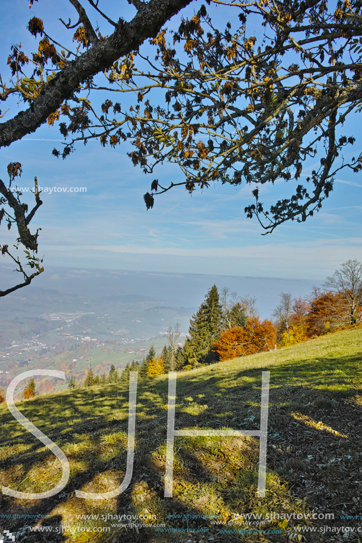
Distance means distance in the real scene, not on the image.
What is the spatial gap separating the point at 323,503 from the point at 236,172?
517 centimetres

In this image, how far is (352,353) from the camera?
460 inches

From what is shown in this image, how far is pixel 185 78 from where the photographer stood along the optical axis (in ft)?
14.0

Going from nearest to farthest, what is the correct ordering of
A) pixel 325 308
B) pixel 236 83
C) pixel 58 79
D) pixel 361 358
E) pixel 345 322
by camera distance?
pixel 58 79 < pixel 236 83 < pixel 361 358 < pixel 345 322 < pixel 325 308

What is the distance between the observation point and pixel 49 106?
2.36 m

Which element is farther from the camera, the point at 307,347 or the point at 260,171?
the point at 307,347

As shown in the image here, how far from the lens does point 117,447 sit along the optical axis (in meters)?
4.64

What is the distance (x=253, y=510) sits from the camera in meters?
3.05

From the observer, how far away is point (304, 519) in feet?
9.41

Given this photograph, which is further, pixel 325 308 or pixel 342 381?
pixel 325 308

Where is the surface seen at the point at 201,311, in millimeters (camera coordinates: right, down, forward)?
(3364, 6535, 42188)

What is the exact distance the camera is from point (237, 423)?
17.2 feet

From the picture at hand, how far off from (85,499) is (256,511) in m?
2.19

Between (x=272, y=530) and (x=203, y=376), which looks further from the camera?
(x=203, y=376)

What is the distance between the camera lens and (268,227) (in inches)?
238

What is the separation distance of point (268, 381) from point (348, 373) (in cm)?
251

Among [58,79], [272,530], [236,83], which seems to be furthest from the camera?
[236,83]

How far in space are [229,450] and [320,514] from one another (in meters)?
1.52

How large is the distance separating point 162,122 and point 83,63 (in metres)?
2.36

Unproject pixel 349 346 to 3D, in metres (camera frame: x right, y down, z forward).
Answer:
(9.04, 4.01, 13.97)

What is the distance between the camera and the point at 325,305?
139 feet

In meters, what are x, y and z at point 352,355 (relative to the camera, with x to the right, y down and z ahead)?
(7.38, 3.62, 11.20)

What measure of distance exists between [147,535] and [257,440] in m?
2.34
